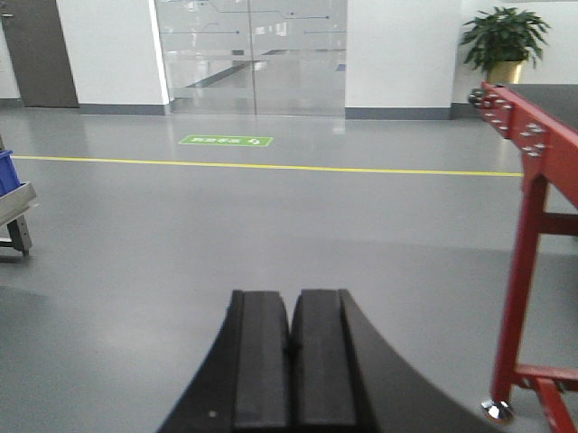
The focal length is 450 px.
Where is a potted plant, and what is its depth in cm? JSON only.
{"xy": [504, 38], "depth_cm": 349.2}
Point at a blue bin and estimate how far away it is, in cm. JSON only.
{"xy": [9, 178], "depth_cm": 172.5}
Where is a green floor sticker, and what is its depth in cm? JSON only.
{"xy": [213, 140], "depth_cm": 356.1}
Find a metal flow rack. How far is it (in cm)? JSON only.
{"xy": [533, 115], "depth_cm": 102.4}
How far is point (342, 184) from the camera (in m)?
2.641
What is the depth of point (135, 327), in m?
1.516
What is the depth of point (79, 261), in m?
1.923
